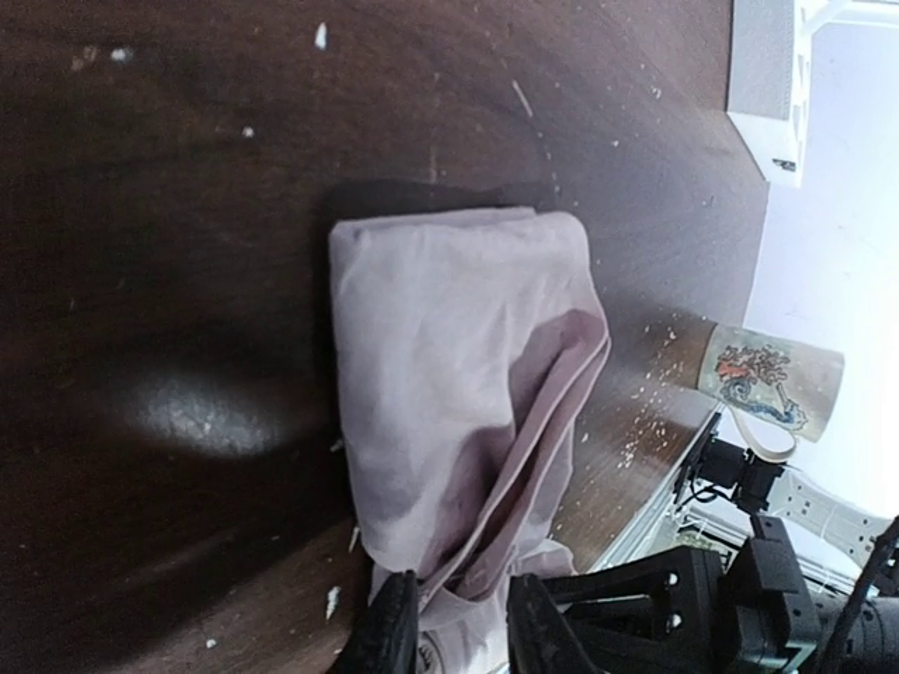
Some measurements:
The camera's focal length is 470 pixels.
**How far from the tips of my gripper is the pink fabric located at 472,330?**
Roughly 0.058 m.

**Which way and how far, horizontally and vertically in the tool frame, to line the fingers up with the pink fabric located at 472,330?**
Right by 0.001 m, up by 0.047 m.

